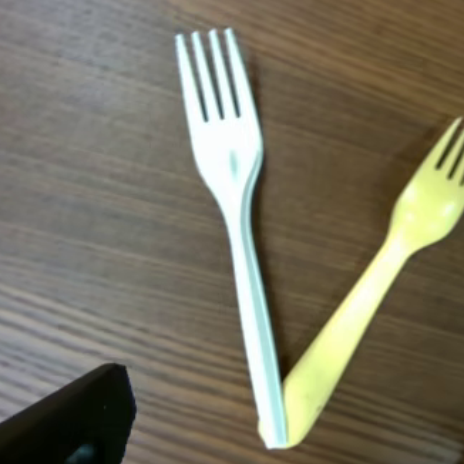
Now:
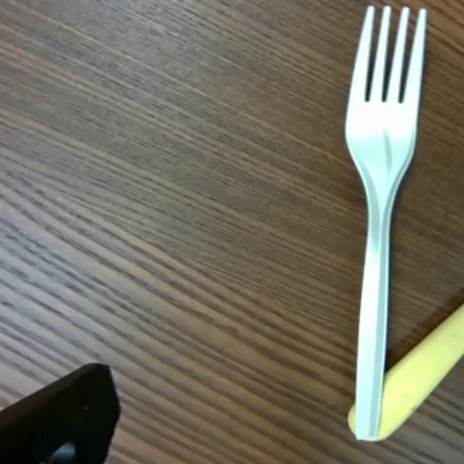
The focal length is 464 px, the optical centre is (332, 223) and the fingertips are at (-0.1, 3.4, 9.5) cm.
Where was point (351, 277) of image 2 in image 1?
[231, 290]
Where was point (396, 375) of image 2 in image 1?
[293, 379]
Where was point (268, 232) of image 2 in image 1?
[142, 261]
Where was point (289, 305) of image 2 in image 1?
[178, 328]
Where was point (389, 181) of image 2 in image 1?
[241, 193]
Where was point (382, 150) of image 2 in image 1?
[228, 165]
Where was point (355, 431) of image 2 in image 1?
[265, 442]
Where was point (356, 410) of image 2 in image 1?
[261, 421]
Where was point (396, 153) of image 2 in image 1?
[242, 165]
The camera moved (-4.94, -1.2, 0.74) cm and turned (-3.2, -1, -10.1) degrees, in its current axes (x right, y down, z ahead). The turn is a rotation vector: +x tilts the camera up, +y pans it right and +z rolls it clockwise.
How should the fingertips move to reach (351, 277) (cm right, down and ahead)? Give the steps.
Match in image 1: (231, 290)
Lens distortion: small
With the camera's turn undone = (231, 290) rotated by (3.2, 1, 10.1) degrees = (232, 246)
Parallax in x = 232 - 351 = -119 px
Pixels from centre = 232 - 332 = -100 px
Depth = (focal length * move right - pixels from centre * move ahead) / parallax = (464 * (-4.94) - (-100) * 0.74) / (-119) = (-2292.16 - (-74)) / (-119) = -2218.16 / (-119) = 18.6 cm
Right of the camera = (x - centre x) * depth / focal length = (351 - 332) * 18.6 / 464 = 0.8 cm
Down from the camera = (y - centre y) * depth / focal length = (277 - 223) * 18.6 / 464 = 2.2 cm
Offset = (right, down, depth) - fingertips = (0.8, 2.2, 18.6) - (-0.1, 3.4, 9.5) = (0.9, -1.2, 9.1) cm
Would closing now pinch that exact spot? no
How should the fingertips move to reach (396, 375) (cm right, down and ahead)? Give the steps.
Match in image 1: (293, 379)
Lens distortion: small
With the camera's turn undone = (293, 379) rotated by (3.2, 1, 10.1) degrees = (278, 342)
Parallax in x = 278 - 396 = -118 px
Pixels from centre = 278 - 332 = -54 px
Depth = (focal length * move right - pixels from centre * move ahead) / parallax = (464 * (-4.94) - (-54) * 0.74) / (-118) = (-2292.16 - (-39.96)) / (-118) = -2252.2 / (-118) = 19.1 cm
Right of the camera = (x - centre x) * depth / focal length = (396 - 332) * 19.1 / 464 = 2.6 cm
Down from the camera = (y - centre y) * depth / focal length = (375 - 223) * 19.1 / 464 = 6.3 cm
Offset = (right, down, depth) - fingertips = (2.6, 6.3, 19.1) - (-0.1, 3.4, 9.5) = (2.7, 2.9, 9.6) cm
Would closing now pinch that exact spot? no
